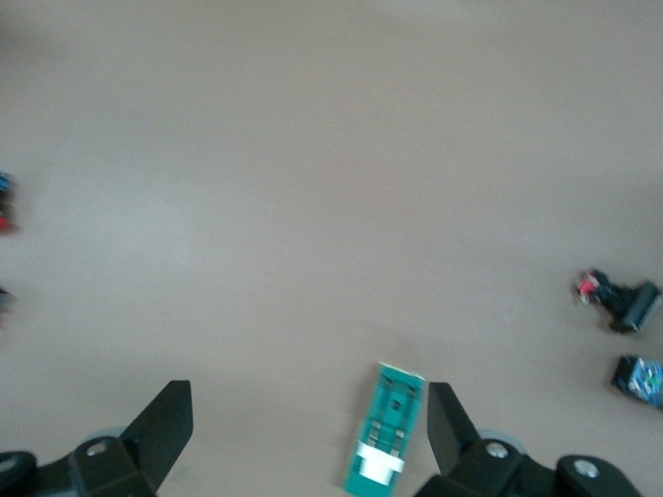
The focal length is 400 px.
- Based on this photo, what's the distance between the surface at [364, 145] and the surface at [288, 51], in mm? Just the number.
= 163
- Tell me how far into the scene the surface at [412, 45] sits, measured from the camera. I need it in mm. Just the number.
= 489
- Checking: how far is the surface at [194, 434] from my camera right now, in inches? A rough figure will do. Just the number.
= 16
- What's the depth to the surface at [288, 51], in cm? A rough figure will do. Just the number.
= 50
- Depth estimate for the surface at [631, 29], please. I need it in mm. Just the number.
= 470
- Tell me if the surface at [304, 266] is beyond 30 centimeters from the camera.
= yes
